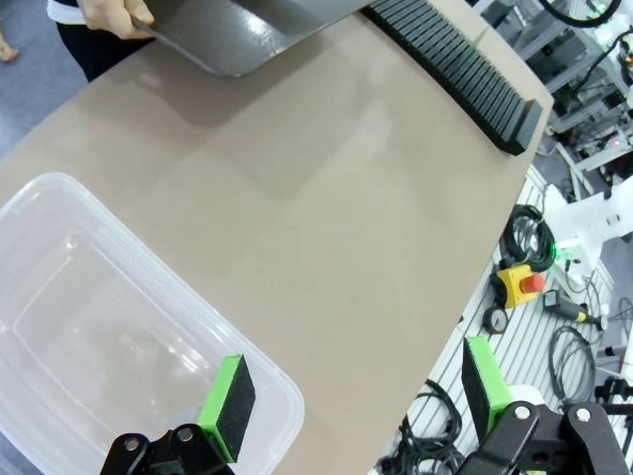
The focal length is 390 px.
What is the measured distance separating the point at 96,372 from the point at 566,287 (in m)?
1.004

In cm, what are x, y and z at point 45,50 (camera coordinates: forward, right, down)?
(127.5, -119.6, -83.3)

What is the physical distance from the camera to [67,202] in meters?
0.320

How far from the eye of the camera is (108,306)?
0.372 m

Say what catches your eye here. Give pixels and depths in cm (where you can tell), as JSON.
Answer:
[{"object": "clear box", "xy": [82, 336]}, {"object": "rack", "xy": [457, 64], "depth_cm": 67.0}]

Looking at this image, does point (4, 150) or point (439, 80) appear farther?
point (4, 150)

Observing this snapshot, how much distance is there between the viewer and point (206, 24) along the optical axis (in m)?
0.402

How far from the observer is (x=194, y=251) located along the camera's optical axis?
424 mm

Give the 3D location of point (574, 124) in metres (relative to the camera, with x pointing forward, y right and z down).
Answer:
(2.212, 1.797, -0.798)

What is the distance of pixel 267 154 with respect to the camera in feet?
1.615

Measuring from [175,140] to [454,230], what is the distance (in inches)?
16.70

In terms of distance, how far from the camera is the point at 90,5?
0.301 metres

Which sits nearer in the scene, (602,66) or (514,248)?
(514,248)

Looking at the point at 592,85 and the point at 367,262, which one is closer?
the point at 367,262

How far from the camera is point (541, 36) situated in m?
1.859

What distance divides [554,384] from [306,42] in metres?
0.907

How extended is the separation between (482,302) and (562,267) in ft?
0.936

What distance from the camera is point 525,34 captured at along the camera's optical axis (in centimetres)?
239.2
